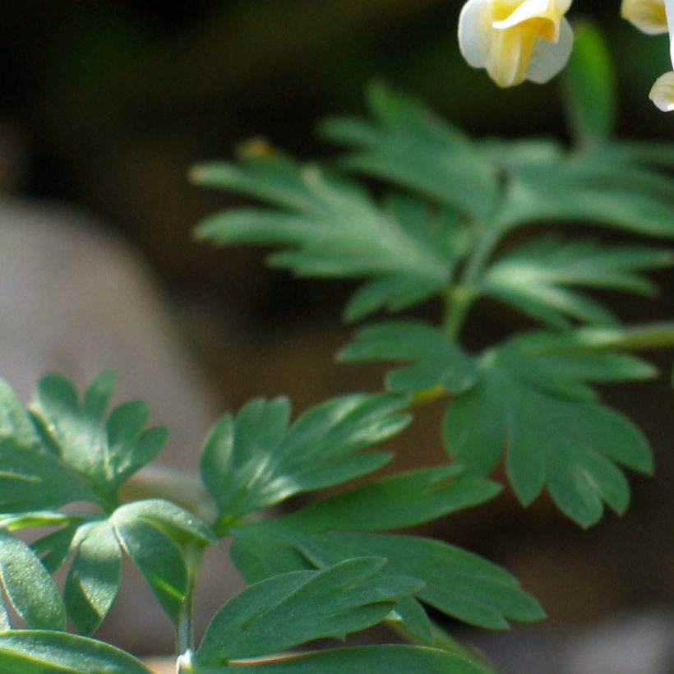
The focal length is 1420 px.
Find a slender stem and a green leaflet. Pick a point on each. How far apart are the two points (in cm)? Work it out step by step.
Slender stem: pixel (440, 642), depth ≈ 13.3 cm
Green leaflet: pixel (406, 553), depth ≈ 12.9 cm
Gap in the image plane ≈ 1.0 cm
Depth gap = 13.3 - 12.9 = 0.4 cm
Straight-line distance = √(gap in the image plane² + depth gap²) = √(1.0² + 0.4²) = 1.1 cm
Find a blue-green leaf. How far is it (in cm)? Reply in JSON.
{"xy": [302, 610], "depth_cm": 11.5}
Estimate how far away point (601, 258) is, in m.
0.17
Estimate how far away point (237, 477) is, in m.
0.13
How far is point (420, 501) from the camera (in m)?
0.13
